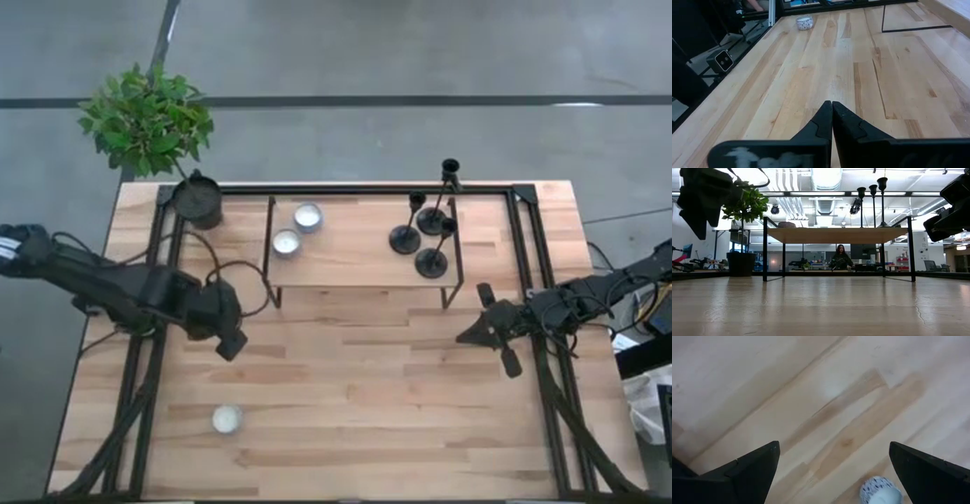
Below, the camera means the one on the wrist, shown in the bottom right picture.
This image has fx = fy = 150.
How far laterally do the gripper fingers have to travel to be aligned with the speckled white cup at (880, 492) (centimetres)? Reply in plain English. To be in line with the speckled white cup at (880, 492), the fingertips should slide 7.5 cm right.
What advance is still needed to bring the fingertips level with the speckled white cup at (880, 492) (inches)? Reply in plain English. The forward offset of the speckled white cup at (880, 492) from the gripper's fingertips along the gripper's pointing direction is 3.0 in.
